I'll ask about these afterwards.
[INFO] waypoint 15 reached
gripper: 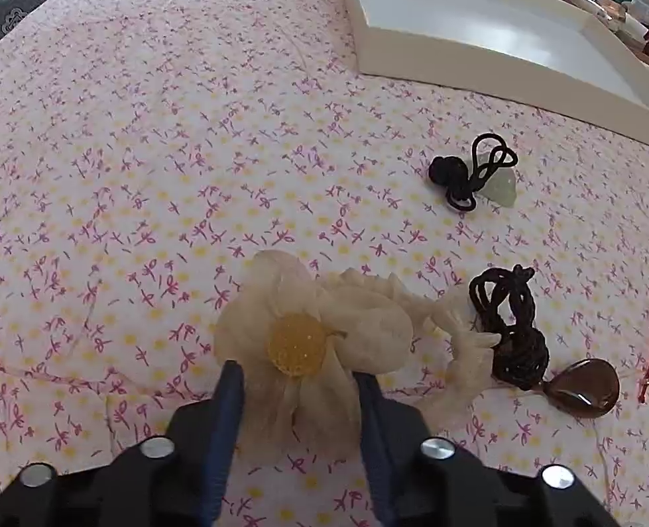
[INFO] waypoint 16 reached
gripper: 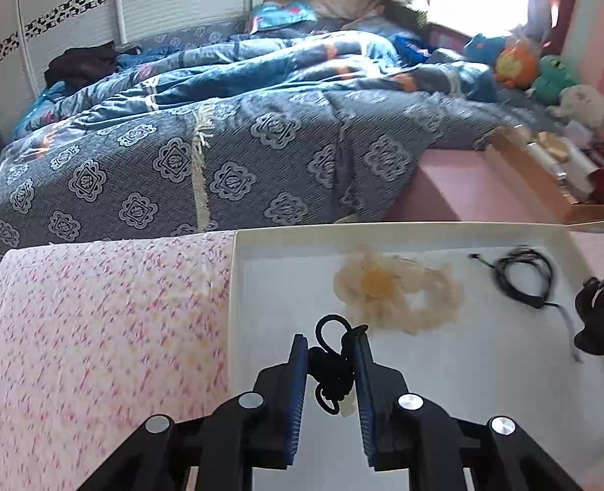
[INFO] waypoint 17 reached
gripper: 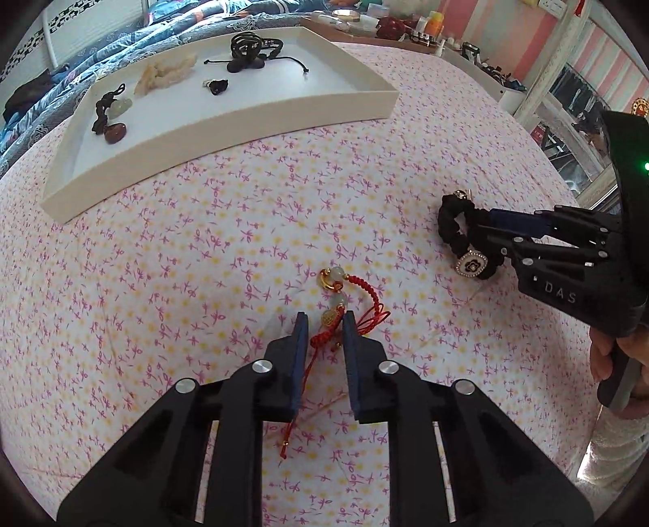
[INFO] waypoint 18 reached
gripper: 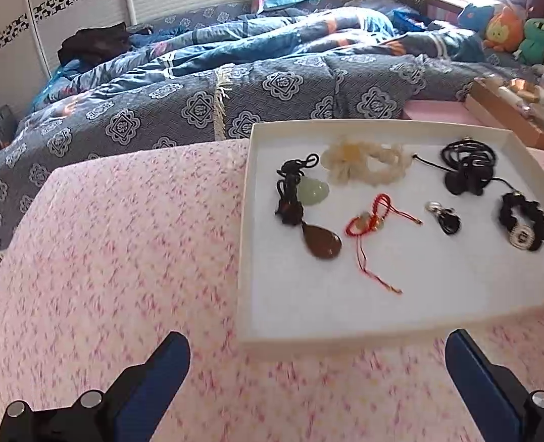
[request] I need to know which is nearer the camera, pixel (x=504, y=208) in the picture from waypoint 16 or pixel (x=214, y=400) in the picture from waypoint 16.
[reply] Pixel (x=214, y=400) in the picture from waypoint 16
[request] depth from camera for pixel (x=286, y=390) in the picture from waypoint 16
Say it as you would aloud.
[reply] Three inches
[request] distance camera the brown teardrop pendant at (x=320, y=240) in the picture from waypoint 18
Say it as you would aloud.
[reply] Ten inches
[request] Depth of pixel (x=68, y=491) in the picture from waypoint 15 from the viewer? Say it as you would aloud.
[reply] Two inches
